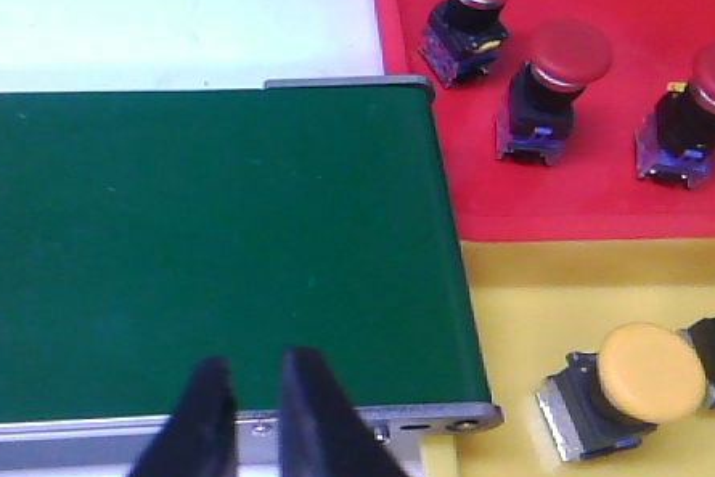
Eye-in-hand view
**Question:** Suppose the image is mirrored across its vertical midline. Is the yellow button seen at column 651, row 373 then left or right of centre?
[A] left
[B] right
**Answer:** [A] left

**Question:** Would an arrow drawn from the gripper pointing toward the yellow button seen at column 651, row 373 aim to the left or right?
[A] left
[B] right
**Answer:** [B] right

